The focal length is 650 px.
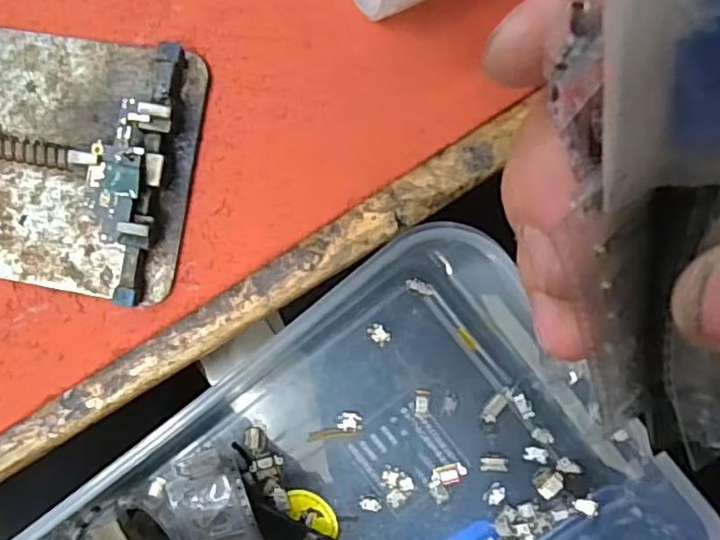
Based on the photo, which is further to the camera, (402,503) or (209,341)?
(402,503)

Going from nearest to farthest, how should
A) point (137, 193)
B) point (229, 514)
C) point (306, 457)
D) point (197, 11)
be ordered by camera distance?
point (137, 193) → point (197, 11) → point (229, 514) → point (306, 457)

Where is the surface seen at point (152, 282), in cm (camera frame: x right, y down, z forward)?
(-6.5, 0.4, 19.5)

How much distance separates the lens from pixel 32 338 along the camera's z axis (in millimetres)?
195

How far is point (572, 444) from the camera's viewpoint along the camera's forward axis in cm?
31.1

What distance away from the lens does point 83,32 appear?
0.653 feet

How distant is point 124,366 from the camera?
0.661 ft

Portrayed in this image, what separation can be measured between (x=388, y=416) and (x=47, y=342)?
16.7 cm

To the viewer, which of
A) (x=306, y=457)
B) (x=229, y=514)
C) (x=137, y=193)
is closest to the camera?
(x=137, y=193)

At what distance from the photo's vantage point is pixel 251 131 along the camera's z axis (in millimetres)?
204

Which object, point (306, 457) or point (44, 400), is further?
point (306, 457)

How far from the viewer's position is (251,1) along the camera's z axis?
0.20 meters

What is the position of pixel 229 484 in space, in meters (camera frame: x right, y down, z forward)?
(-0.055, 0.090, 0.262)

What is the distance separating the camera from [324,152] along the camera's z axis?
20.4 centimetres

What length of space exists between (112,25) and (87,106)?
0.03m

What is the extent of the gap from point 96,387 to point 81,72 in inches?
4.01

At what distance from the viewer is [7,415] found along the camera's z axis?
0.638 ft

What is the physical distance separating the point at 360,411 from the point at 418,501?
0.05 m

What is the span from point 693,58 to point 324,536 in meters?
0.27

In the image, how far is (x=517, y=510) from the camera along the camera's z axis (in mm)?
310

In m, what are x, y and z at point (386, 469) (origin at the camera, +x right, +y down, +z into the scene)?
(0.010, 0.094, 0.307)

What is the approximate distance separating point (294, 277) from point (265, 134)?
0.05 m
